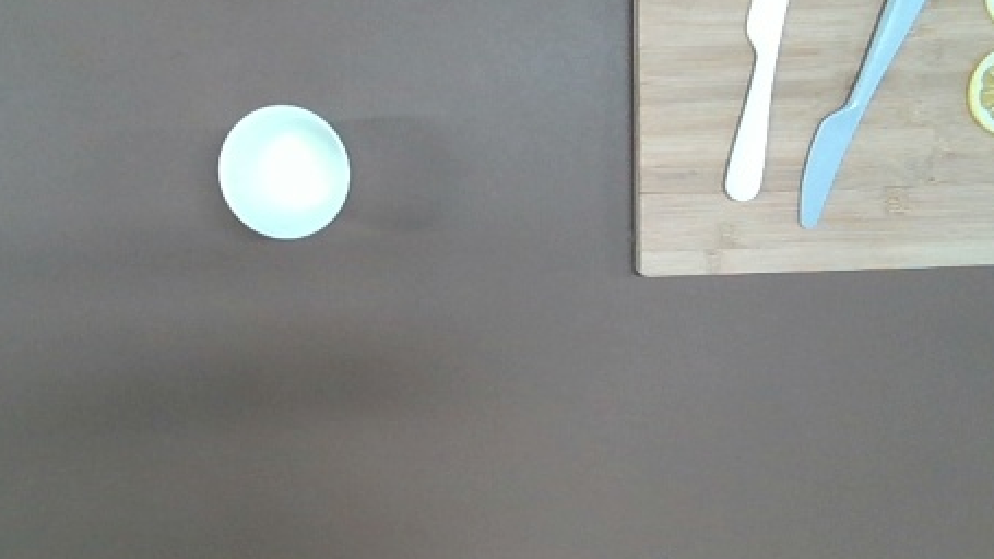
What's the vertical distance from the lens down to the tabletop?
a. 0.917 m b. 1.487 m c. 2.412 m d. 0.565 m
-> d. 0.565 m
